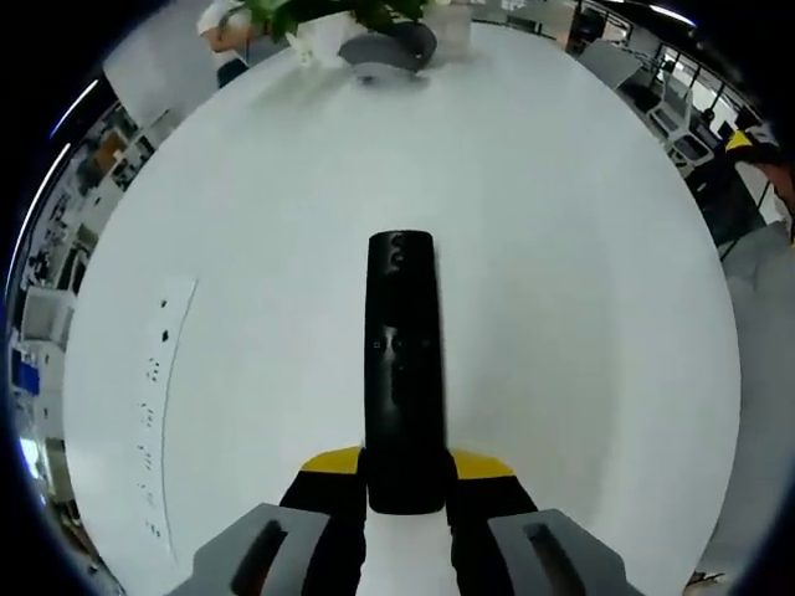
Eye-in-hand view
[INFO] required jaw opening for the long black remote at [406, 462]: 0.035 metres
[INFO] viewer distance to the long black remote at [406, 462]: 0.102 metres
